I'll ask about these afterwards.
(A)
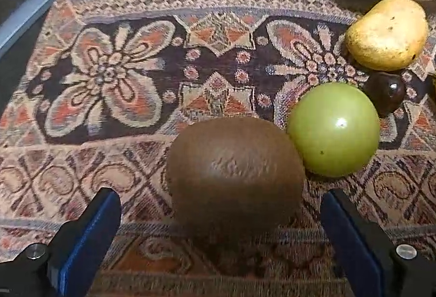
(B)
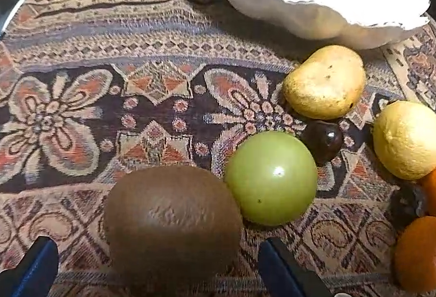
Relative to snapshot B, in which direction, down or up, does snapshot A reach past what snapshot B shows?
down
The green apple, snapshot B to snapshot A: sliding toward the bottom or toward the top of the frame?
toward the top
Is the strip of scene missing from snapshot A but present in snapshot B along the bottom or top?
top
